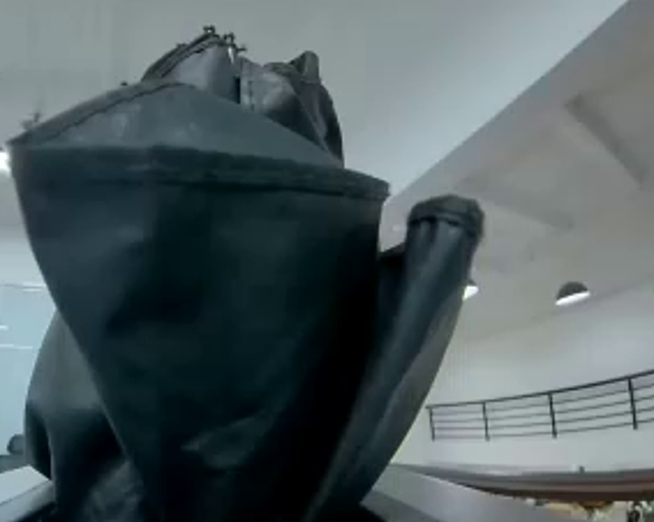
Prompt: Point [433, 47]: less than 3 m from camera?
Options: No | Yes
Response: Yes

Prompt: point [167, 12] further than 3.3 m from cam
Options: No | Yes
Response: No

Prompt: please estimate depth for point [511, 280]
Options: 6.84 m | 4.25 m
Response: 6.84 m

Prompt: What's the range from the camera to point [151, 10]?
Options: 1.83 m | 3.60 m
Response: 1.83 m

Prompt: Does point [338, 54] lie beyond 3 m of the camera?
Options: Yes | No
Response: No

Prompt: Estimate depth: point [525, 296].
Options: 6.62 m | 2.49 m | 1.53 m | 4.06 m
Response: 6.62 m

